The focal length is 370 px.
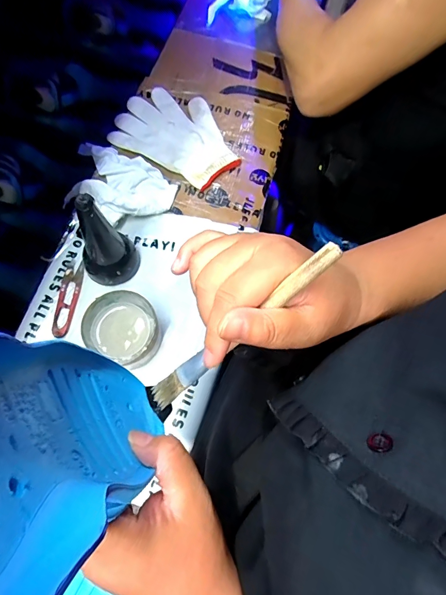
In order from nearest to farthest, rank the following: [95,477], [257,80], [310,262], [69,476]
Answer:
[69,476], [95,477], [310,262], [257,80]

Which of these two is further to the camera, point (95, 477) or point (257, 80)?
point (257, 80)

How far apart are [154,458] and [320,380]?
10.9 centimetres

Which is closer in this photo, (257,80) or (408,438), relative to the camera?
(408,438)

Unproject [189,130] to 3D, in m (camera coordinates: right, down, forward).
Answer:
(-0.051, -0.256, 0.569)

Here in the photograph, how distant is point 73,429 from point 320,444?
125mm

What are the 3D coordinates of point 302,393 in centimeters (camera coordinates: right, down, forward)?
(4.8, 5.8, 22.3)

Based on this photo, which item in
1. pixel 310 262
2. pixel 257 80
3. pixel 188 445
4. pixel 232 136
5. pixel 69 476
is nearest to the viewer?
pixel 69 476

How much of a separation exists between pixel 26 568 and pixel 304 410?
15.1cm

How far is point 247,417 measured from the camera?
12.10 inches

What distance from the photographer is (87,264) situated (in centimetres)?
46.5

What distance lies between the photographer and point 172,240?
51.2 centimetres

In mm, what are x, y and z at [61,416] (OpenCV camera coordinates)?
(-76, 56, 175)

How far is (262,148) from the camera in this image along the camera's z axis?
0.583 m

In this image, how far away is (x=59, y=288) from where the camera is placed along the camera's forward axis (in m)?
0.474

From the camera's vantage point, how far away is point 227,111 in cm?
59.8

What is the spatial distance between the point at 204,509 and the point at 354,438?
97 mm

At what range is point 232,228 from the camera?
0.526 meters

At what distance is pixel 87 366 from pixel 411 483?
0.181 meters

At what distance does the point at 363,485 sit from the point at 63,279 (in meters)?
0.424

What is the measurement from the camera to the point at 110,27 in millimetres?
677

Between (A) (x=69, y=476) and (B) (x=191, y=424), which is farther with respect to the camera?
(B) (x=191, y=424)

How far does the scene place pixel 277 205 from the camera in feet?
3.877
